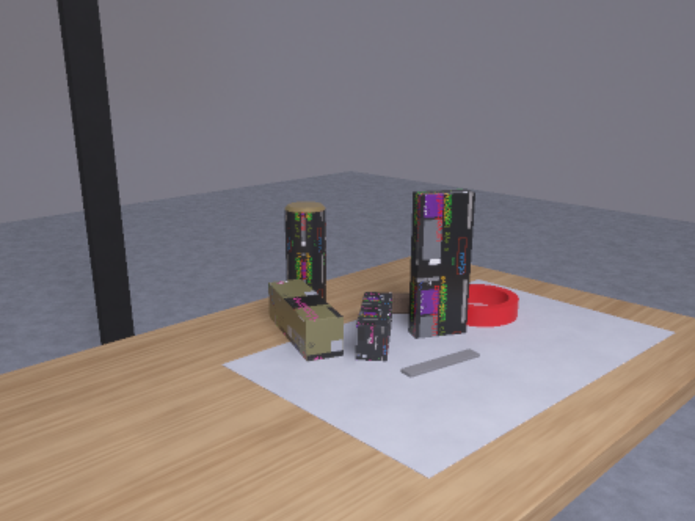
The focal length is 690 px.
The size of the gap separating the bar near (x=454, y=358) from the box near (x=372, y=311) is 3 cm.
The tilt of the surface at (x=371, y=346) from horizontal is 90°.
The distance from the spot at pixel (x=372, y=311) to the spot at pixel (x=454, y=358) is 11 cm.
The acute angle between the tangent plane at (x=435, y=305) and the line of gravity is 0°.
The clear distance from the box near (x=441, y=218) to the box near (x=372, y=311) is 2 cm.
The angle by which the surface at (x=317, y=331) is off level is 90°.
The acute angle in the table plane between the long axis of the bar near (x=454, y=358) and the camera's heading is 56°.
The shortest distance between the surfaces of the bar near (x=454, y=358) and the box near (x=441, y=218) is 5 cm.
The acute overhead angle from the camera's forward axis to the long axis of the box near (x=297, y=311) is 22°.
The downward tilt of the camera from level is 16°.
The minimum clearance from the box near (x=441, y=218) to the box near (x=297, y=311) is 10 cm.
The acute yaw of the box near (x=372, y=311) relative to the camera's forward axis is 6°.
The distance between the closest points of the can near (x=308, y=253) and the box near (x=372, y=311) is 8 cm.
